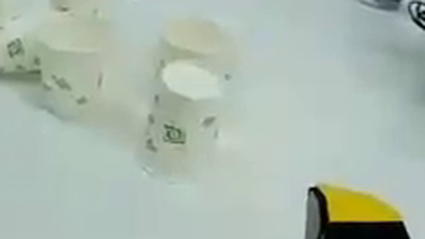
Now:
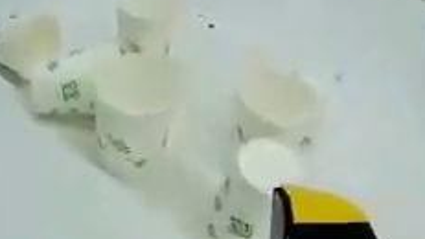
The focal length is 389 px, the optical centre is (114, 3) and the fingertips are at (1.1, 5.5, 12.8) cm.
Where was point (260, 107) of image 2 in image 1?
[183, 42]
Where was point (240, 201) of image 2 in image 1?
[169, 109]
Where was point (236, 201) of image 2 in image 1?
[166, 110]
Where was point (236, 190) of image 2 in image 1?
[165, 101]
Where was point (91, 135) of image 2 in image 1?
[37, 85]
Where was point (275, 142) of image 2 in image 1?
[196, 66]
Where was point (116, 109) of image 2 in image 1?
[58, 49]
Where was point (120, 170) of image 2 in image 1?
[64, 110]
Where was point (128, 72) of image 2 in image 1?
[65, 23]
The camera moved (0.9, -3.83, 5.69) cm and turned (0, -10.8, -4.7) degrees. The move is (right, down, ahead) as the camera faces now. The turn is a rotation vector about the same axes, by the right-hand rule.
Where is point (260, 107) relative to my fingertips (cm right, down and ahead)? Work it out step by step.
In image 1: (183, 42)
Lens distortion: too large to triangulate
Depth ≈ 28.1 cm
Right of the camera ≈ 11.4 cm
Down from the camera ≈ 8.1 cm
Offset = (right, down, depth) - fingertips = (11.4, 8.1, 28.1) - (1.1, 5.5, 12.8) = (10.3, 2.6, 15.3) cm
Would closing now pinch that exact spot? no
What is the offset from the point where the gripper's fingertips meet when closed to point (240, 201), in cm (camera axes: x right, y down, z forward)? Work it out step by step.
In image 1: (169, 109)
Lens distortion: too large to triangulate
Depth ≈ 21.0 cm
Right of the camera ≈ 7.8 cm
Down from the camera ≈ 12.3 cm
Offset = (right, down, depth) - fingertips = (7.8, 12.3, 21.0) - (1.1, 5.5, 12.8) = (6.7, 6.8, 8.2) cm
Would closing now pinch that exact spot? no
